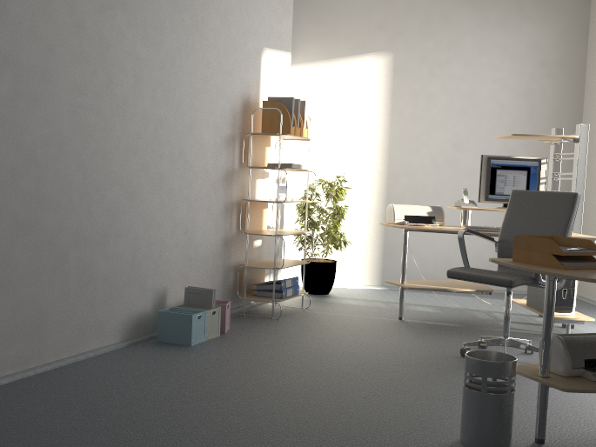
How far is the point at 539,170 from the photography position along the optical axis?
19.9 feet

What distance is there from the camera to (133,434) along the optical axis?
10.1 ft

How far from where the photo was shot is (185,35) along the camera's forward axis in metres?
5.09

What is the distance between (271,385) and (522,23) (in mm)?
5232

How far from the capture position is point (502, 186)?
6.07 meters

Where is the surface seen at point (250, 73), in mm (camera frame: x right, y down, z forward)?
(-370, -1160, 5995)

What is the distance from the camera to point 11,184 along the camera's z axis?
12.2 ft

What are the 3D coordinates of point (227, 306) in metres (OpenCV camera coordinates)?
(-0.48, 0.56, 5.20)

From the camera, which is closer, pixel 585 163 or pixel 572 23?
pixel 585 163

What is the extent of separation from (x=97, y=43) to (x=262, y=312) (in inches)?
101

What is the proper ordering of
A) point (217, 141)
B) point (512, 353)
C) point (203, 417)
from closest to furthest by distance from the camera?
point (203, 417) < point (512, 353) < point (217, 141)

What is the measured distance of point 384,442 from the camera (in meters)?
3.11

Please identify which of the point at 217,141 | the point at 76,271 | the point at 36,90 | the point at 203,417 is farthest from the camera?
the point at 217,141

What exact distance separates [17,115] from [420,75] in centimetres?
472

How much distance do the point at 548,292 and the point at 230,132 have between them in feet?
10.4

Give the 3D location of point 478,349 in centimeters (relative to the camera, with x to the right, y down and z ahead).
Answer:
(117, 82, 501)

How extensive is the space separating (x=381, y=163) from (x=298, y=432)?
15.6ft

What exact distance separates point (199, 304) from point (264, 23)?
8.01 ft

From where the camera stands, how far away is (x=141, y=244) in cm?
477

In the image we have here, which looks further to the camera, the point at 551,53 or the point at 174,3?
the point at 551,53

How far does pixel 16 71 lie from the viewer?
12.2 feet

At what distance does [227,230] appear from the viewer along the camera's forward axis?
5.81 metres
